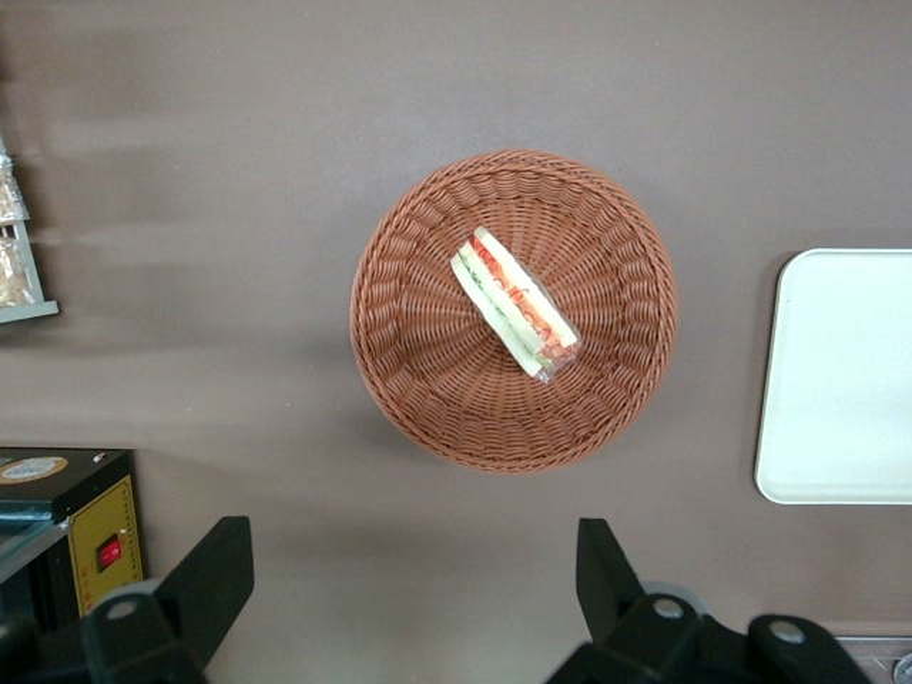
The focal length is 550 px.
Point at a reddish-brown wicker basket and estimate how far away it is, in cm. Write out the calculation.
Pixel: (415, 401)
Endpoints: (398, 426), (628, 197)
Apparent size = √((628 - 398)² + (426 - 197)²) = 325 px
True size ≈ 29.0 cm
Distance from the camera = focal length × true size / apparent size = 550 × 29.0 / 325 = 49.1 cm
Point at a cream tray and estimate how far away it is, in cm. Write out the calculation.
Pixel: (841, 374)
Endpoints: (832, 248), (832, 503)
Apparent size = 503 - 248 = 255 px
True size ≈ 26.9 cm
Distance from the camera = focal length × true size / apparent size = 550 × 26.9 / 255 = 58.0 cm
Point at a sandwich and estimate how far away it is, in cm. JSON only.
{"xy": [516, 302], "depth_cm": 45.4}
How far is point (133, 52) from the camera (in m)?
0.506
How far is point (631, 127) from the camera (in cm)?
51.3
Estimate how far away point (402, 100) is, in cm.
51.0
